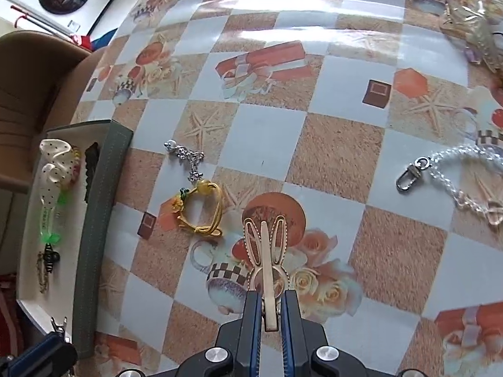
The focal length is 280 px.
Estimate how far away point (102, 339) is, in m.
0.280
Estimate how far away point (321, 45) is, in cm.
22.2
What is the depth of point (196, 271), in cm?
24.0
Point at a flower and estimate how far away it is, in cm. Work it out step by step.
Pixel: (315, 244)
Opposite edges: (303, 236), (327, 255)
Apparent size = sqrt((327 - 303)**2 + (255 - 236)**2) = 31 px
True size ~ 2.3 cm
Depth = focal length * true size / apparent size = 280 * 2.3 / 31 = 20.8 cm
